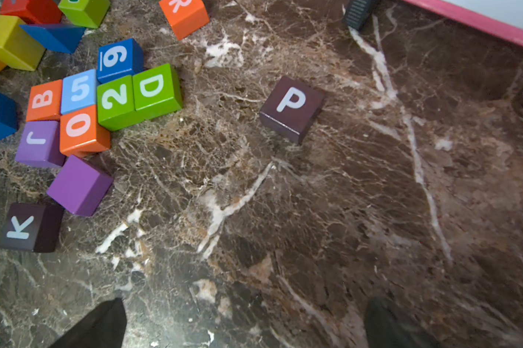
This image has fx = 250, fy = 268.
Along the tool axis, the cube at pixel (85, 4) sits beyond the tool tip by 18.4 cm.
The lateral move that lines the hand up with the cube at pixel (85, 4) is 13.4 cm left.
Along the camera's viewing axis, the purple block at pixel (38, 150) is 18.1 cm out.
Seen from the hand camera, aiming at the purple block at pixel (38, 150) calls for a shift up.
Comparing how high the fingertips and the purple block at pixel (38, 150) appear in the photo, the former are lower.
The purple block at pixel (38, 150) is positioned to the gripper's left.
